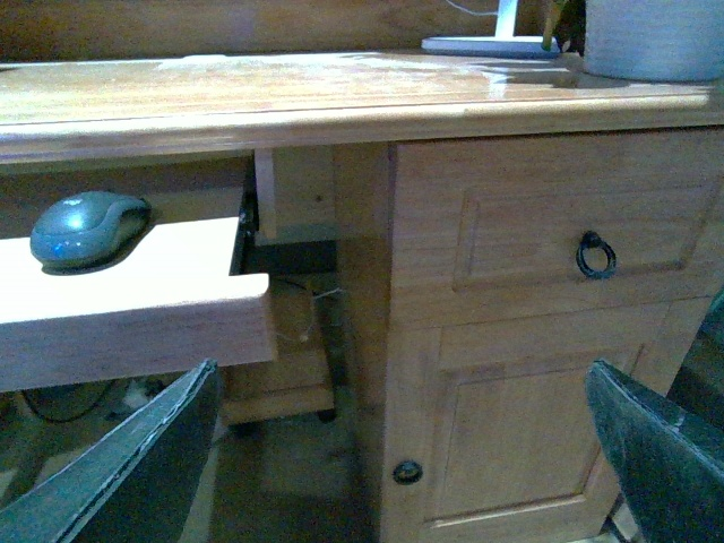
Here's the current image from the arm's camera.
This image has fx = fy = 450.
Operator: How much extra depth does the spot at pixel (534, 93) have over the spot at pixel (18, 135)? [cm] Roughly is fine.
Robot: 9 cm.
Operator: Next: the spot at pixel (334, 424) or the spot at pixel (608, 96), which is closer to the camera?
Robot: The spot at pixel (608, 96).
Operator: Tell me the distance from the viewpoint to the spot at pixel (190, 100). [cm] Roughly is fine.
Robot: 39 cm.
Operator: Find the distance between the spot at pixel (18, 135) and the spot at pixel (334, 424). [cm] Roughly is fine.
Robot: 83 cm.
